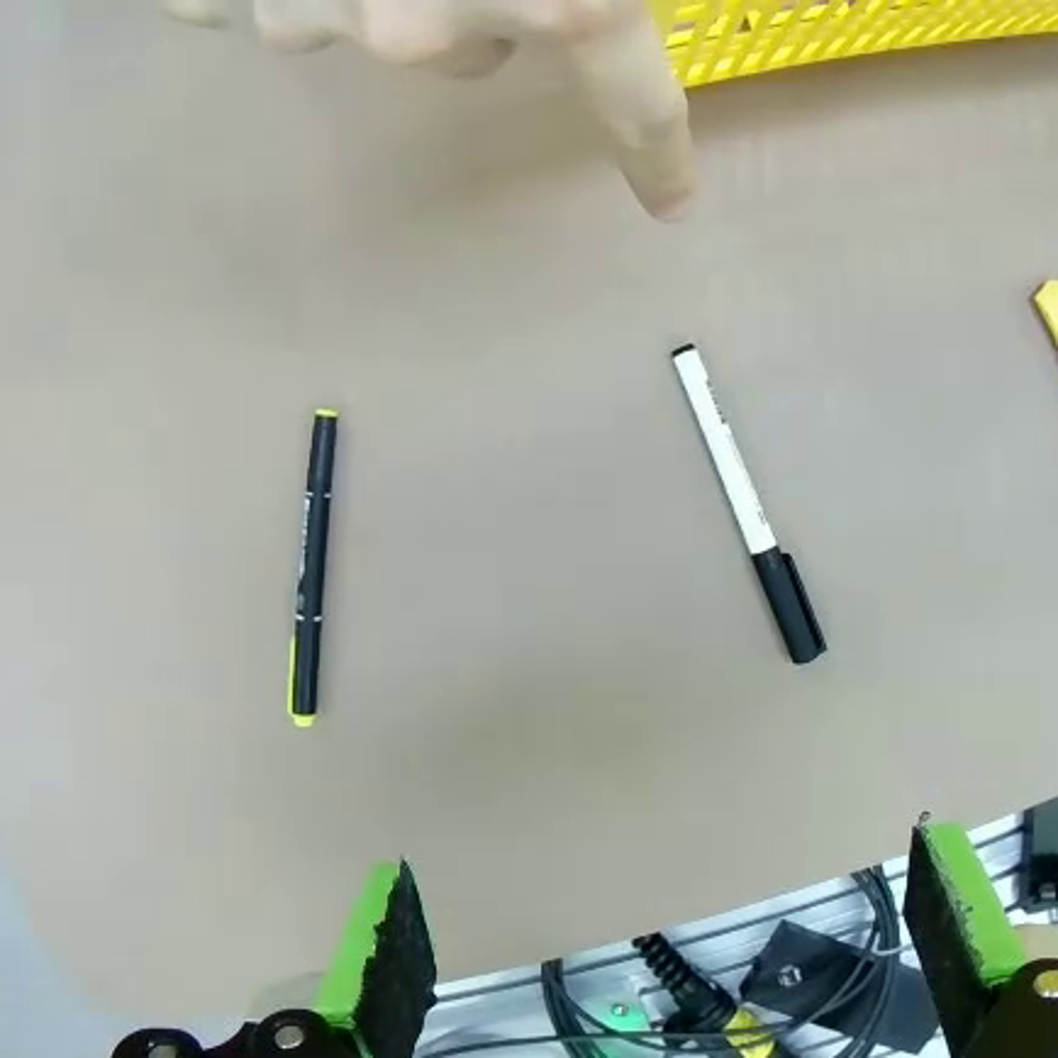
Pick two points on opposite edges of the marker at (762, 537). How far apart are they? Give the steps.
True size ≈ 13.6 cm
Endpoints: (688, 347), (811, 660)
Size in pixels = √((811 − 688)² + (660 − 347)²) = 336 px
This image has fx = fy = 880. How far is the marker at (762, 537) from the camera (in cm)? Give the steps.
Depth = focal length × true size / size in pixels = 880 × 13.6 / 336 = 35.6 cm
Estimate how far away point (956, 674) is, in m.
0.368
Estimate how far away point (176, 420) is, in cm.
34.7
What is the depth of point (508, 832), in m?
0.377
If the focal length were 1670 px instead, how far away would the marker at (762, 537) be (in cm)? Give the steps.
Depth = focal length × true size / size in pixels = 1670 × 13.6 / 336 = 67.6 cm
